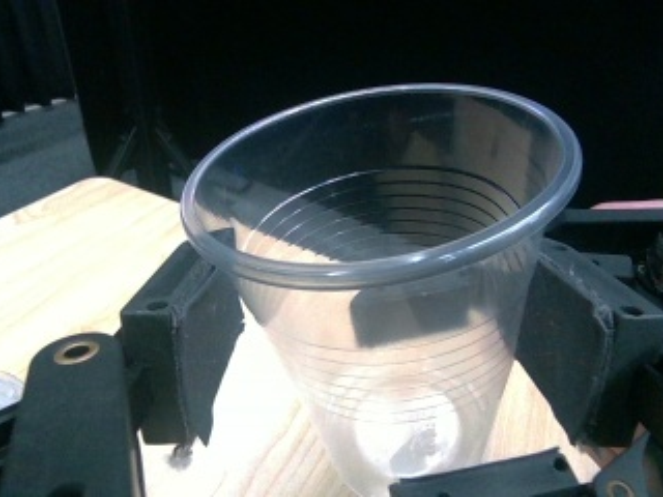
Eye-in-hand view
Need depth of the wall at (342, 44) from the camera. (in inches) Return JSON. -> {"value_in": 36.1}
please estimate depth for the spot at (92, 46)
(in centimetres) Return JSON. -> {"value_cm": 126.9}
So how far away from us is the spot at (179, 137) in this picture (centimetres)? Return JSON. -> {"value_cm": 135.2}
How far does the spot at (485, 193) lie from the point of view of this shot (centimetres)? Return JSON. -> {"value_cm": 11.2}
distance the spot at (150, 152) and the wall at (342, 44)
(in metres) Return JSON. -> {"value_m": 0.766}
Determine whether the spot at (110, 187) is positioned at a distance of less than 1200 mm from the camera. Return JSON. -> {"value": true}
